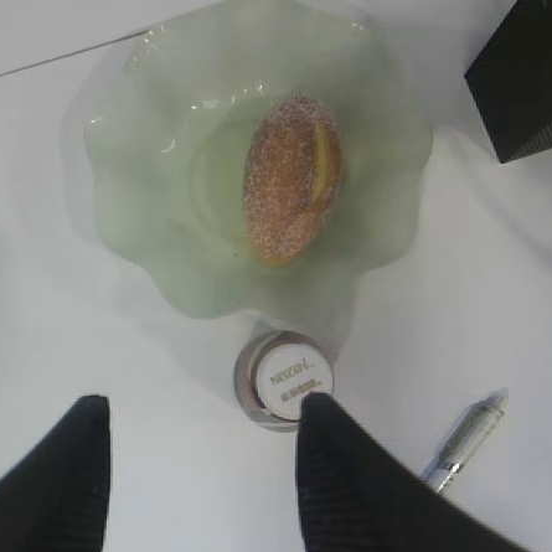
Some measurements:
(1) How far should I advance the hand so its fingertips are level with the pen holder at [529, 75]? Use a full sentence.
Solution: Projected onto the approach axis, the distance from the fingertips to the pen holder at [529, 75] comes to 28.2 centimetres.
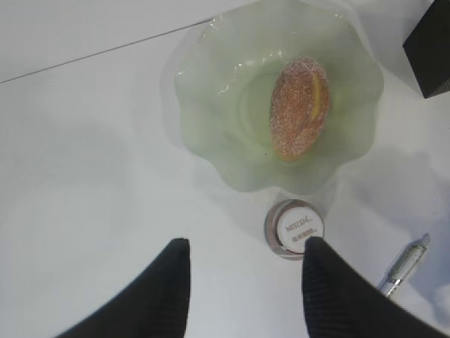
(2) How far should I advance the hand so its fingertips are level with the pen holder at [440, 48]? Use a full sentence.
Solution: Projected onto the approach axis, the distance from the fingertips to the pen holder at [440, 48] comes to 28.4 centimetres.
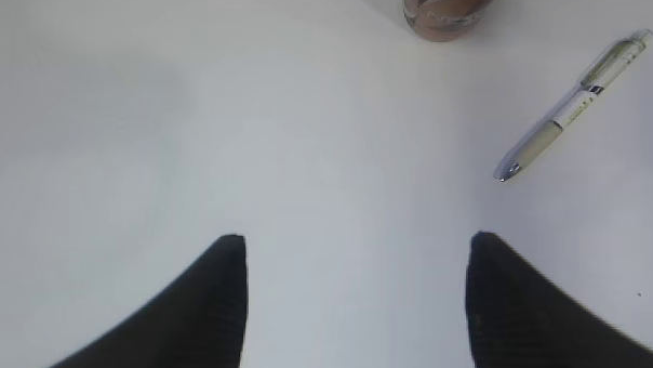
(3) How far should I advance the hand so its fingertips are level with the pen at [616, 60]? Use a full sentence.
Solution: Projected onto the approach axis, the distance from the fingertips to the pen at [616, 60] comes to 26.7 centimetres.
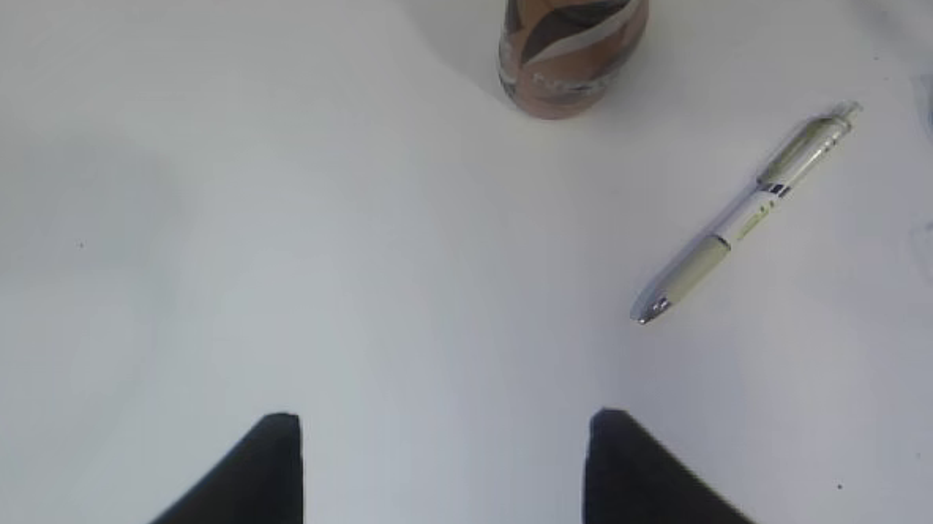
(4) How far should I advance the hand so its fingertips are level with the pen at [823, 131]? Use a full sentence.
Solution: Projected onto the approach axis, the distance from the fingertips to the pen at [823, 131] comes to 27.3 centimetres.
